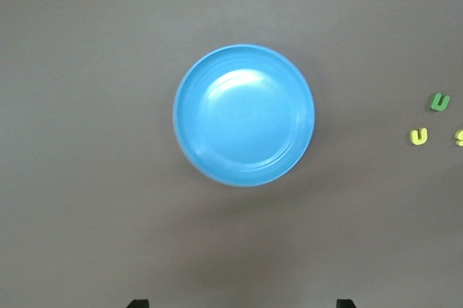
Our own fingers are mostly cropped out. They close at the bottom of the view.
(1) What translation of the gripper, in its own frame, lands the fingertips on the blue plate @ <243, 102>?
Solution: 1.9 cm to the left, 15.8 cm up and 30.7 cm forward
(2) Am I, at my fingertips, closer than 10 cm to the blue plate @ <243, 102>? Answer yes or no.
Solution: No
